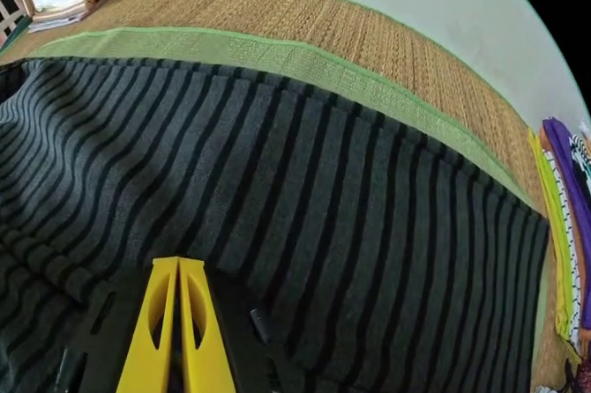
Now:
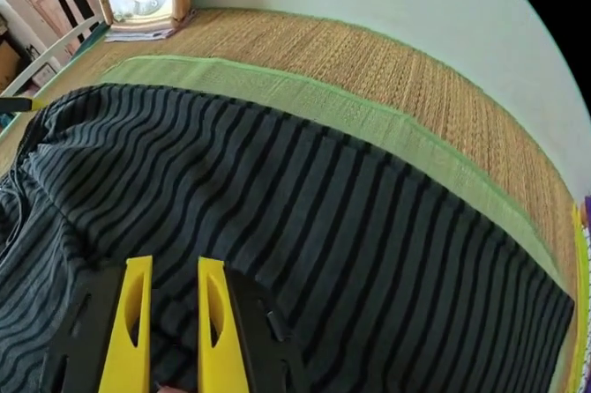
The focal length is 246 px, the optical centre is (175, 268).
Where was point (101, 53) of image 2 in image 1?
[24, 44]
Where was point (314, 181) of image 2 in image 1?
[199, 113]
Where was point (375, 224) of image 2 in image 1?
[265, 141]
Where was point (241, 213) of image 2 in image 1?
[127, 154]
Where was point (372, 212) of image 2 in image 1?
[262, 131]
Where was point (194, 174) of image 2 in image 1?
[86, 128]
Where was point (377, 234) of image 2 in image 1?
[267, 150]
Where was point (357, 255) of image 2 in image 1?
[245, 173]
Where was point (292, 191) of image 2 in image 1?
[177, 125]
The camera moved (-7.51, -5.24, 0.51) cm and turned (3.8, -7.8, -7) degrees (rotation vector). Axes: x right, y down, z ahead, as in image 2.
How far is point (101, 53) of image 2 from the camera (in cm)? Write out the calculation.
Match in image 1: (24, 44)
Lens distortion: too large to triangulate
Depth by eye: about 59.3 cm
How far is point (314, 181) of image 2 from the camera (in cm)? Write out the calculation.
Match in image 1: (199, 113)
Lens distortion: too large to triangulate
Depth by eye: about 24.1 cm
